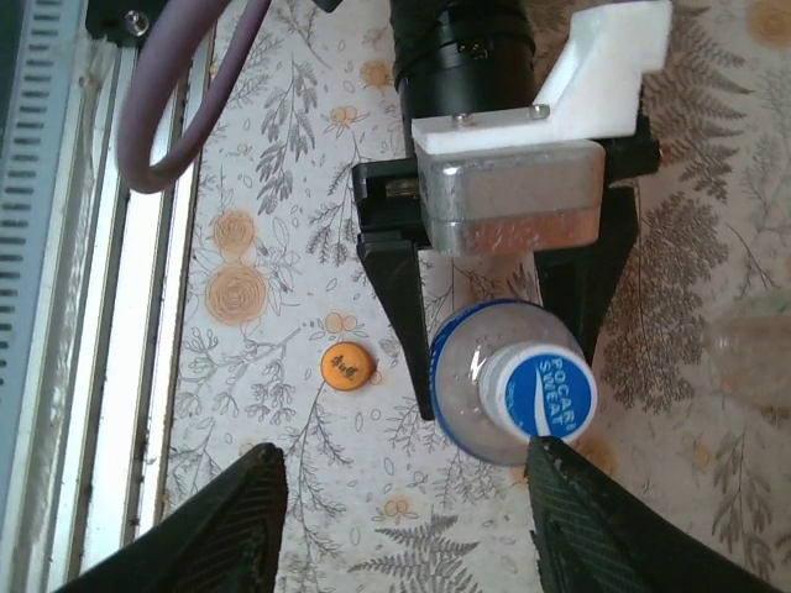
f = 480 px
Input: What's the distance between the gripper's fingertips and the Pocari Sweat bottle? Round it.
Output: roughly 7 centimeters
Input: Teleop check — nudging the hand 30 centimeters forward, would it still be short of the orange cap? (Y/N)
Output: N
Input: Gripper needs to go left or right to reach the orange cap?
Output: left
